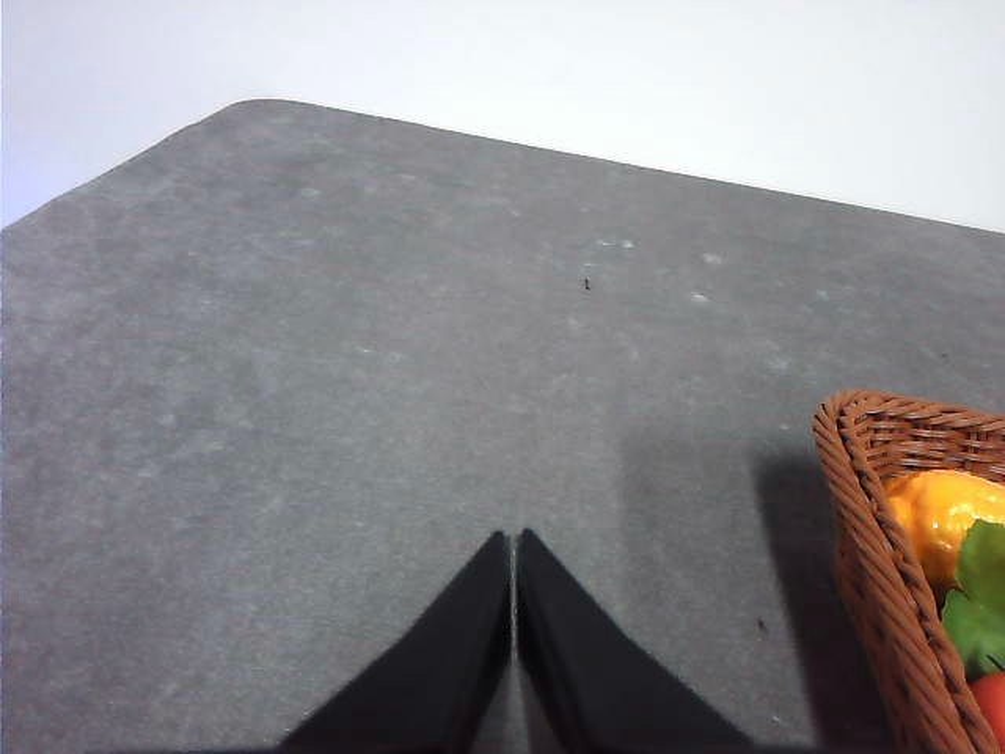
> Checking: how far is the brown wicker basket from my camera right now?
289 mm.
